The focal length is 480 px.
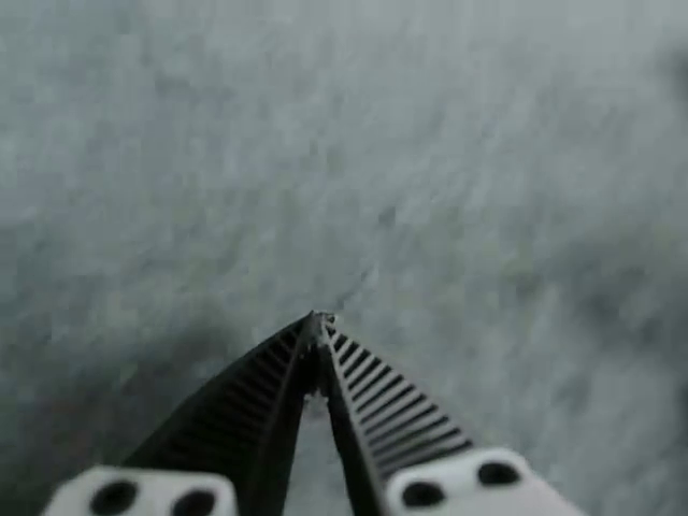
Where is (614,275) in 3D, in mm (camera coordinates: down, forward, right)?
(7, 203, 113)

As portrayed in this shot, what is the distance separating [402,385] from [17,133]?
237 mm

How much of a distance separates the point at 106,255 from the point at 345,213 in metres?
0.102

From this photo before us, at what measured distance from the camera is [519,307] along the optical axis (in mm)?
194

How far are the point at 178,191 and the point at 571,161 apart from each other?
0.189 meters

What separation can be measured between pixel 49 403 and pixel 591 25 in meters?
0.357

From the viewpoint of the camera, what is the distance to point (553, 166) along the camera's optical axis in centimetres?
23.8

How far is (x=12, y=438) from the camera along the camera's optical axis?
164 mm

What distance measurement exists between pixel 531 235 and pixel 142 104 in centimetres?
20.4

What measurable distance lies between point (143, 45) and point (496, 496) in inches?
11.64

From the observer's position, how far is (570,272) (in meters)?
0.204

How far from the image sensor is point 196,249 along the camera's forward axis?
0.206m

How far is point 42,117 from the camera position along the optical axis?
24.6 cm

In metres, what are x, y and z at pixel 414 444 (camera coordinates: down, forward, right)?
(0.033, 0.088, 0.013)

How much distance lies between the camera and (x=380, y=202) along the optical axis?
0.728 ft

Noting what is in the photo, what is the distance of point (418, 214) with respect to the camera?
21.9 cm

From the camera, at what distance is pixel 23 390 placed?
173mm

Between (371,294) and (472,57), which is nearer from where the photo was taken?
(371,294)

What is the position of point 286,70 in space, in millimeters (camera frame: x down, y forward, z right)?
(-106, 273, -32)

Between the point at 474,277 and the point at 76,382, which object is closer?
the point at 76,382

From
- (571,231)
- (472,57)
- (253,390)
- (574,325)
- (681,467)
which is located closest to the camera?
(253,390)

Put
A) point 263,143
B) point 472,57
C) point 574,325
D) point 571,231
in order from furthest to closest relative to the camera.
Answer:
point 472,57 > point 263,143 > point 571,231 > point 574,325

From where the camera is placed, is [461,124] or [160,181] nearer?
[160,181]
